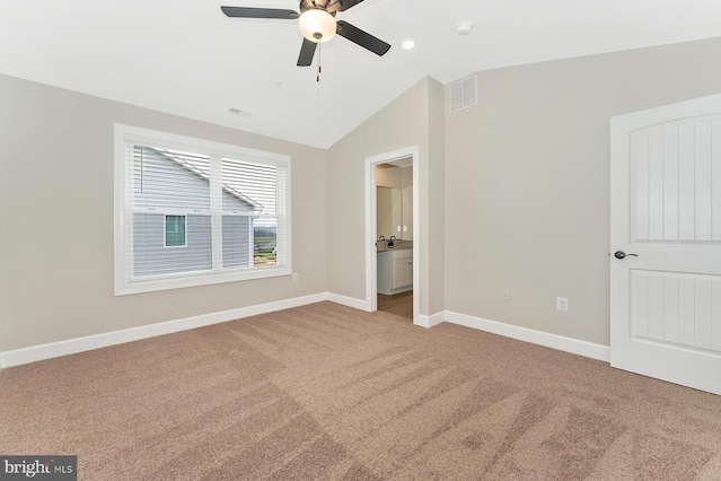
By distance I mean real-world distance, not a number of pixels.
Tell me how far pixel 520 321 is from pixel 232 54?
3999 millimetres

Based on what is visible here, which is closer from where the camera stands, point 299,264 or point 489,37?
point 489,37

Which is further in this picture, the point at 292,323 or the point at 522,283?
the point at 292,323

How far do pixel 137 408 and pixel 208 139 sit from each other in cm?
300

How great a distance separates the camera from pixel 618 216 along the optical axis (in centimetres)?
262

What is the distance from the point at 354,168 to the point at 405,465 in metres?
3.84

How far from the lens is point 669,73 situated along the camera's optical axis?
97.2 inches

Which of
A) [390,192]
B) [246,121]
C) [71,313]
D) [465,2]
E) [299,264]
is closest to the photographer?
[465,2]

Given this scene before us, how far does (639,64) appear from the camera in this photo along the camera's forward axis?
2592 mm

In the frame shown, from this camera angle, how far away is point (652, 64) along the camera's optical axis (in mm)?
2532

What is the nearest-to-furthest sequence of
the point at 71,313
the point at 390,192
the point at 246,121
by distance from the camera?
the point at 71,313 → the point at 246,121 → the point at 390,192

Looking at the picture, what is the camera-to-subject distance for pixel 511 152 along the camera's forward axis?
3347 millimetres

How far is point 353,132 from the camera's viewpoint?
4.66m

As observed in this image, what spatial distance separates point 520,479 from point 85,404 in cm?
276

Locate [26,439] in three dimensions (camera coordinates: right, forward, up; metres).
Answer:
(-1.93, 1.76, -1.15)

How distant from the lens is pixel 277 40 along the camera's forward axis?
2840 millimetres

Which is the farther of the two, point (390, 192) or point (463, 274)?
point (390, 192)

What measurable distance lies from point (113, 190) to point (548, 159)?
14.7 feet

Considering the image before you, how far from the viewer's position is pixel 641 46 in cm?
256

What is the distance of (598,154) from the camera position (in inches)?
111

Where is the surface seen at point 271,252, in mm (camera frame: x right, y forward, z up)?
(-1346, 4602, -178)

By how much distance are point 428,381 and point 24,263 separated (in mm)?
3691

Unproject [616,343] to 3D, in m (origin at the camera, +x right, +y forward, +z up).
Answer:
(2.20, 2.64, -0.89)
